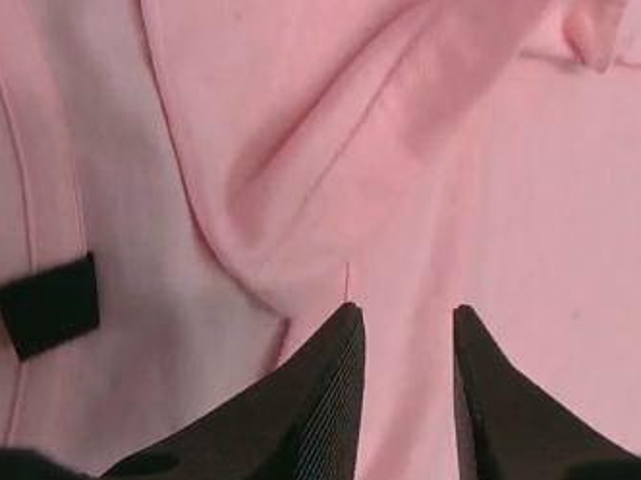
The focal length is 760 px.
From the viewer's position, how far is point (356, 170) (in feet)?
0.679

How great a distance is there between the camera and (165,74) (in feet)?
0.564

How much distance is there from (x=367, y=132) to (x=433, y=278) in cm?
5.5

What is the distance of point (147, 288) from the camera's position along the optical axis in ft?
0.576

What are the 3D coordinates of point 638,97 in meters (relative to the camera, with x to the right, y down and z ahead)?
(0.133, -0.060, 0.300)

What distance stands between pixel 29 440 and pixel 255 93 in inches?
3.59

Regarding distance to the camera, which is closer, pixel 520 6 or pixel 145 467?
pixel 145 467

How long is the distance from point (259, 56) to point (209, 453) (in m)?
0.120

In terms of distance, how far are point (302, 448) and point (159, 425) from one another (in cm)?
1.9

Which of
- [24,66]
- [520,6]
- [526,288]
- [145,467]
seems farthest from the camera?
[526,288]

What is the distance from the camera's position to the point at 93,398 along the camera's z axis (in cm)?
17.1

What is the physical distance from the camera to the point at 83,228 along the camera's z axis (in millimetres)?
167

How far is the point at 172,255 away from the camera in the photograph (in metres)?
0.178

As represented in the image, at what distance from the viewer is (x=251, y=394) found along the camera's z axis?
10.4cm

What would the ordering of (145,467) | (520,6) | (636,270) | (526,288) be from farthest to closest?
(636,270), (526,288), (520,6), (145,467)

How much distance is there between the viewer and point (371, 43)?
209mm

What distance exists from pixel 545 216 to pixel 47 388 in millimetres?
177

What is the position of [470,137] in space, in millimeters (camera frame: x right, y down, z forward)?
(48, -33, 239)

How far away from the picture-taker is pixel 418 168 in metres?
0.222

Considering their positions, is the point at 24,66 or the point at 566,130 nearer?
the point at 24,66

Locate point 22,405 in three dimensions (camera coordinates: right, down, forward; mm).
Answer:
(-60, 34, 165)

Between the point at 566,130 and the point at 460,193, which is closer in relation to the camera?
the point at 460,193

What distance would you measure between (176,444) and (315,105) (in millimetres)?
131
